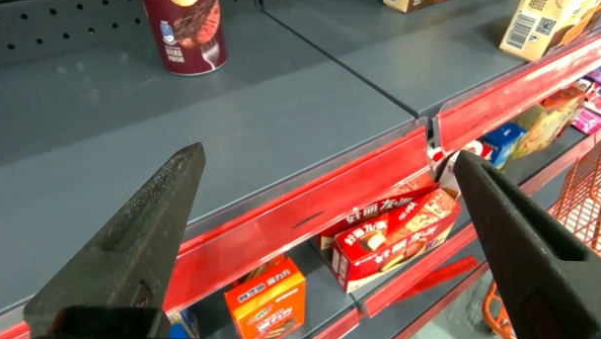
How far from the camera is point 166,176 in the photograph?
0.343 feet

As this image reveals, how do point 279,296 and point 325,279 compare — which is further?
point 325,279

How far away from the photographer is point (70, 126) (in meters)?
0.26

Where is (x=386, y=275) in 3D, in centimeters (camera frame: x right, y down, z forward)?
(15.9, 19.7, 60.3)

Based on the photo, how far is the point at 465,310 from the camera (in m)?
1.06

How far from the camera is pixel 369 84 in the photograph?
1.022 feet

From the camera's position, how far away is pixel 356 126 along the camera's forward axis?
262 millimetres

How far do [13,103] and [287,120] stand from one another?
0.24m

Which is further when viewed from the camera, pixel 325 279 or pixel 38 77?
pixel 325 279

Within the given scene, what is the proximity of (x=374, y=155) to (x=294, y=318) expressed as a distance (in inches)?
13.84

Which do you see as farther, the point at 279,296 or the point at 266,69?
the point at 279,296

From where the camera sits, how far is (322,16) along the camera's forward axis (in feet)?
1.38

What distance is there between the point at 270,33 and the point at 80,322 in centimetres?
37.4

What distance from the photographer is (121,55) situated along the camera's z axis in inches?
13.49

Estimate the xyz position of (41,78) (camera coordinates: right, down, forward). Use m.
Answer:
(-0.247, -0.086, 0.312)

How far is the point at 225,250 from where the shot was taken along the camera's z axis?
0.662 feet

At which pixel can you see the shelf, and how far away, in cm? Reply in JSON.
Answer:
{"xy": [235, 112], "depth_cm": 27.5}

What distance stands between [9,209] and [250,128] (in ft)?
0.53
